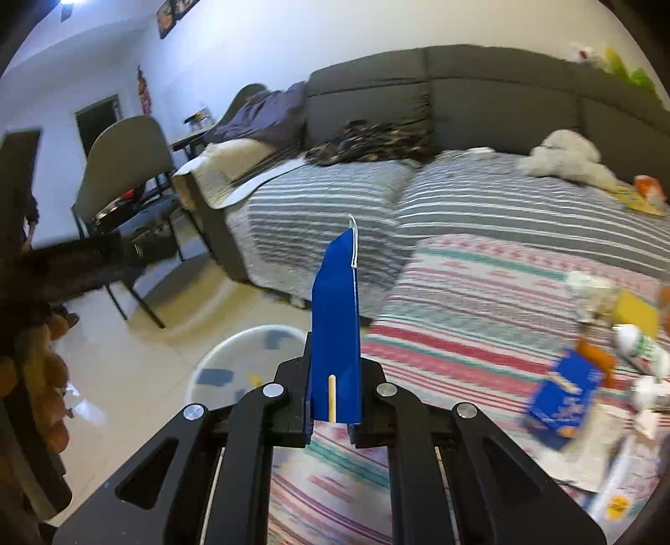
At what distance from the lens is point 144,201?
93.8 centimetres

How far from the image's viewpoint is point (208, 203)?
2.450 feet

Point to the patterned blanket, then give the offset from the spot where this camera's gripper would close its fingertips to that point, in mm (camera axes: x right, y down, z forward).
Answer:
[481, 302], offset (183, -6, 145)

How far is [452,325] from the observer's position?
0.261 metres

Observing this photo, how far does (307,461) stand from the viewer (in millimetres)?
181

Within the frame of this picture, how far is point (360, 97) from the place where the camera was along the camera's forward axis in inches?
32.38

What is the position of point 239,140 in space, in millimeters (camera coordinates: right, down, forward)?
(-327, -497, 805)

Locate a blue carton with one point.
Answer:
[565, 398]

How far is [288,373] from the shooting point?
84mm

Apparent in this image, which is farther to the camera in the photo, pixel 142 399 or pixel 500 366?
pixel 142 399

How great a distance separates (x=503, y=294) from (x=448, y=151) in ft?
2.120

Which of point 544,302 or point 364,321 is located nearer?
point 544,302

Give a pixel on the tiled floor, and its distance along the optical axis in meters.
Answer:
(125, 377), 0.715 meters

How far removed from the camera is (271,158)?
89.2 centimetres

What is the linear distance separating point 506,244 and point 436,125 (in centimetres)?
62.6

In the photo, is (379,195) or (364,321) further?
(364,321)

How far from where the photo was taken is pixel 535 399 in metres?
0.144

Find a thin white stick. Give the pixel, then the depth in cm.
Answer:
(331, 396), 6.8 cm

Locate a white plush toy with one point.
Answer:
(565, 157)

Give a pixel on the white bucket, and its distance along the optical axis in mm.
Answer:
[247, 356], 355 mm

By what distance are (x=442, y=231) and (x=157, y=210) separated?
0.990 meters

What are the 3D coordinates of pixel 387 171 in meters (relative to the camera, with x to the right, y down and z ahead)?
(0.142, -0.258, 0.580)

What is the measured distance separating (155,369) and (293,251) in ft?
2.189
